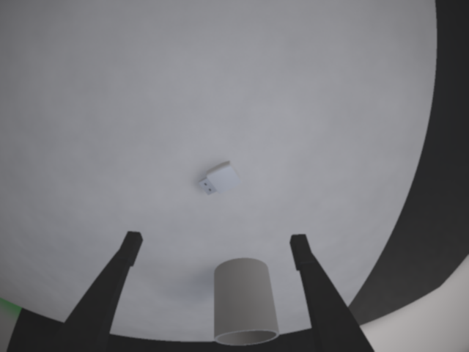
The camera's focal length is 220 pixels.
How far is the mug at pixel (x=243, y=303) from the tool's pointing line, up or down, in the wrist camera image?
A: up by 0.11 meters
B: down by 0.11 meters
B
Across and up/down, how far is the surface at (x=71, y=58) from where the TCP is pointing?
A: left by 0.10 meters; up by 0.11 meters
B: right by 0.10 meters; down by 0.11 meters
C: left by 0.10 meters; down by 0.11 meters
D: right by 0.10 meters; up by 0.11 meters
A
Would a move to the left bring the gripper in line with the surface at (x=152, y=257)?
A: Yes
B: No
A
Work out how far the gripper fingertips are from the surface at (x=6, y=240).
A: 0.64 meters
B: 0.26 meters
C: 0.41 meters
C
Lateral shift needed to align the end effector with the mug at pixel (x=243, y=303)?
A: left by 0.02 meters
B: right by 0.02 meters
B
